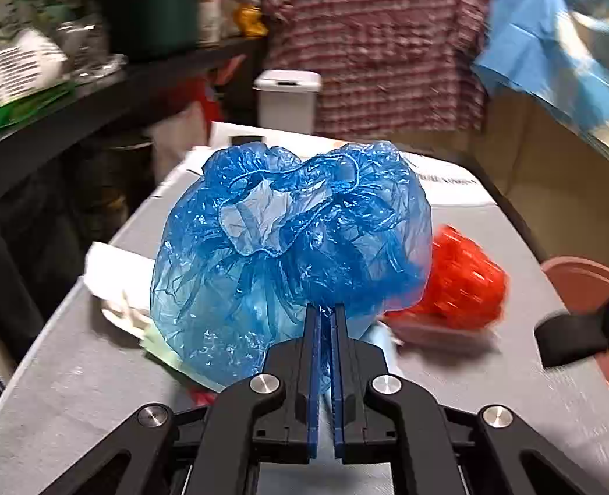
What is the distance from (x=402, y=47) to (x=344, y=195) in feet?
3.928

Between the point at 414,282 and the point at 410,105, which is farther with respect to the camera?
the point at 410,105

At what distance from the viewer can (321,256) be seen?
11.8 cm

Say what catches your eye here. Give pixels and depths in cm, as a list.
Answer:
- crinkled blue plastic cap (290, 253): 12.3 cm
- grey tabletop (94, 380): 21.4 cm

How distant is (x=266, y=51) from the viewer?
111.7cm

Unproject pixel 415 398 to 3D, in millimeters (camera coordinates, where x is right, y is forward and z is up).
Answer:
(24, 72, -34)

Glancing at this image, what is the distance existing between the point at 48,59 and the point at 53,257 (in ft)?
0.993

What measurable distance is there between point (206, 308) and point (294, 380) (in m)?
0.061

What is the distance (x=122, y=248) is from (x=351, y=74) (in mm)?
1072

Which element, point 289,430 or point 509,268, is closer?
point 289,430

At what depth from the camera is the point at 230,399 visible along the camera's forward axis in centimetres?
7.3

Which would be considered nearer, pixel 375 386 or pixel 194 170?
pixel 375 386

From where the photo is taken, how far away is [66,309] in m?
0.253

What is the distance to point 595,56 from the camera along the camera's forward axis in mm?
459

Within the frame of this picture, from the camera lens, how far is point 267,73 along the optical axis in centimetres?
108.7

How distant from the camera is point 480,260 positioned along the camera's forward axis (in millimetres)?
236

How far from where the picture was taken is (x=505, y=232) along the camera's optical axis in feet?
1.288

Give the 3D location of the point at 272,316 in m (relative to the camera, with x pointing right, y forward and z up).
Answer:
(-0.011, 0.124, -0.024)
